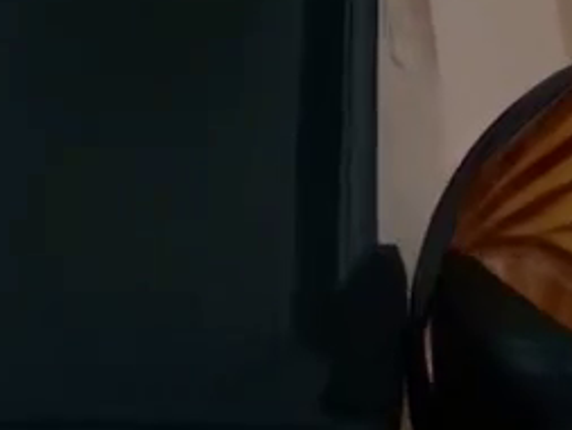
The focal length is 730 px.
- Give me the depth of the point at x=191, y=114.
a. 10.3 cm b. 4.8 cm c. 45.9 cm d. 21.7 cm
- d
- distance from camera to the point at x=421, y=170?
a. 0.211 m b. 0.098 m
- a
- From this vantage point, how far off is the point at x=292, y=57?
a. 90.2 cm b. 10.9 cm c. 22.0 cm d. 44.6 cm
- c
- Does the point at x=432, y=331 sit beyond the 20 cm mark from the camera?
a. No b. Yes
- a
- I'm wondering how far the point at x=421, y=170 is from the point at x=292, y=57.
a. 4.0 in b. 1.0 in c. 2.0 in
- c
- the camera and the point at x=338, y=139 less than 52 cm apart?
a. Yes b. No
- a
